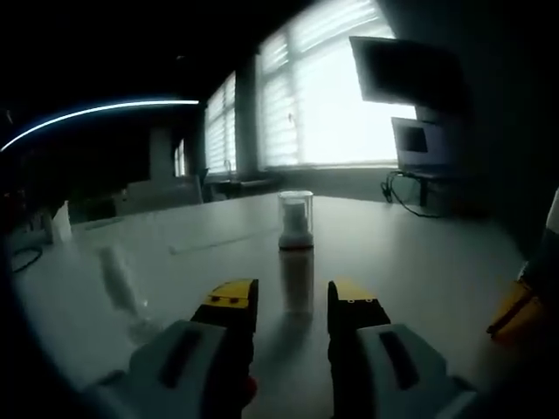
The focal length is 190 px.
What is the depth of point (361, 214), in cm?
56.8
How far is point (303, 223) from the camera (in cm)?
14.0
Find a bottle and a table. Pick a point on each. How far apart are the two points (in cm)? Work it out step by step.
Bottle: pixel (297, 221), depth ~ 13.9 cm
Table: pixel (420, 263), depth ~ 22.6 cm
Difference across the image ~ 21.7 cm
Depth difference = 22.6 - 13.9 = 8.7 cm
Distance = sqrt(difference across the image**2 + depth difference**2) = sqrt(21.7**2 + 8.7**2) = 23.4 cm
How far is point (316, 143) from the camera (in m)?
1.483
